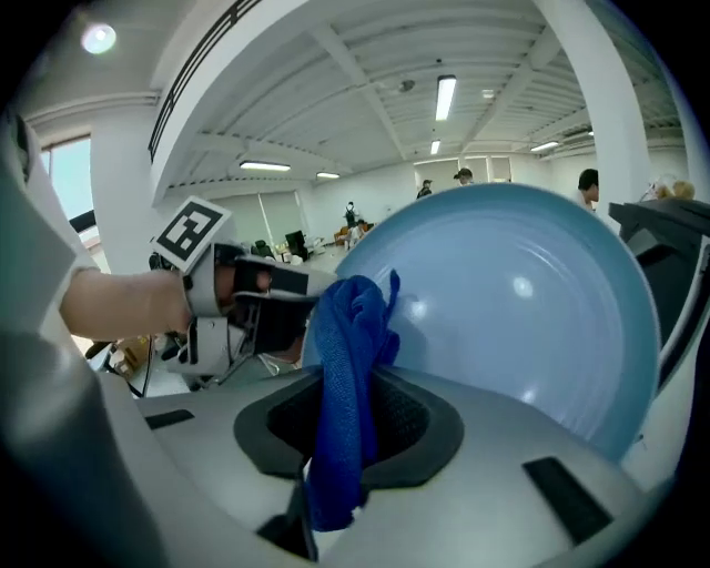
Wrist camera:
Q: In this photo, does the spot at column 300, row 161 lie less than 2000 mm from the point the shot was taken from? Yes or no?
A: No
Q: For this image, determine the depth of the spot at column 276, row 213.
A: 493.5 cm
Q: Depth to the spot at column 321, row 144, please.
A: 293.1 cm
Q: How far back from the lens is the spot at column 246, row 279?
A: 13.1 cm
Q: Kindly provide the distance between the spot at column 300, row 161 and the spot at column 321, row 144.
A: 82.7 cm
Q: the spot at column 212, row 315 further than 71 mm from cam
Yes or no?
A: Yes
